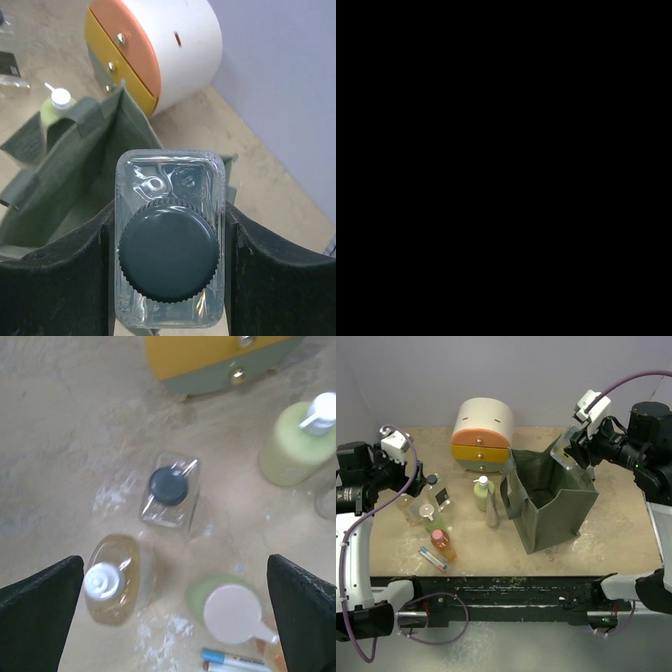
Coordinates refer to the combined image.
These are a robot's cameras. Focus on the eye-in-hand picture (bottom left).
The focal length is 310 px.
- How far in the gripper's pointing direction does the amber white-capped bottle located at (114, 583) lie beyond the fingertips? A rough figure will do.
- about 0.05 m
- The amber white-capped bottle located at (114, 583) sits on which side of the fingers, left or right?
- left
